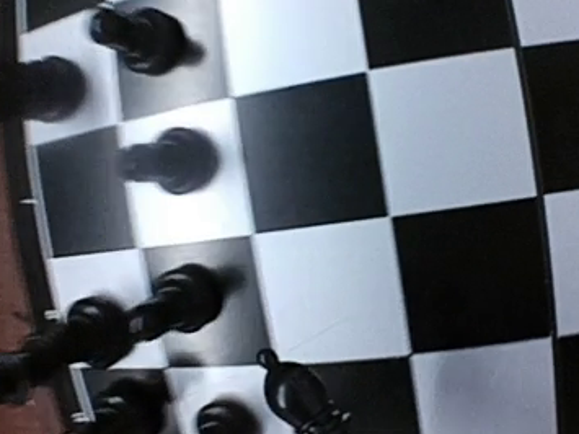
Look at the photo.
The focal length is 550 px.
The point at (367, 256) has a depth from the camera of 11.9 cm.
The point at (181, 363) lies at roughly 13.7 cm from the camera.
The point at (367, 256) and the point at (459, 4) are 5.8 cm apart.
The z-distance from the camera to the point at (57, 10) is 13.7 cm.
